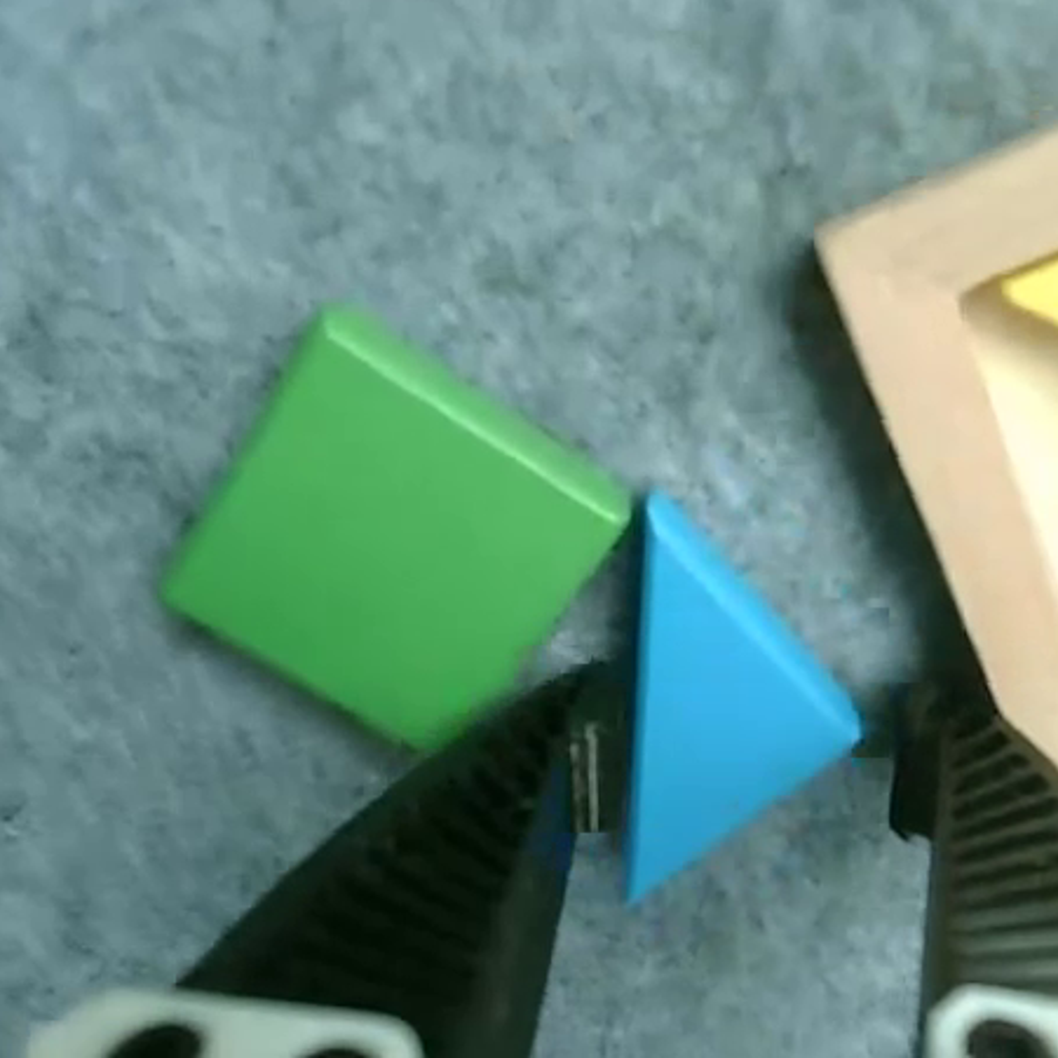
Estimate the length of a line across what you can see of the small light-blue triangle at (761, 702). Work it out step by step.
True size ≈ 2.3 cm
Opposite edges: (639, 696), (852, 707)
Size in pixels = √((852 - 639)² + (707 - 696)²) = 213 px
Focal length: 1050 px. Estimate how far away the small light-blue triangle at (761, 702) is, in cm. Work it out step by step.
Depth = focal length · true size / size in pixels = 1050 · 2.3 / 213 = 11.3 cm
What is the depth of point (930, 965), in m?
0.08
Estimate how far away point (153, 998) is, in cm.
7.2
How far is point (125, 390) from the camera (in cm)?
10.7
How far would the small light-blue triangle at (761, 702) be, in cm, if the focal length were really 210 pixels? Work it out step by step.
Depth = focal length · true size / size in pixels = 210 · 2.3 / 213 = 2.3 cm
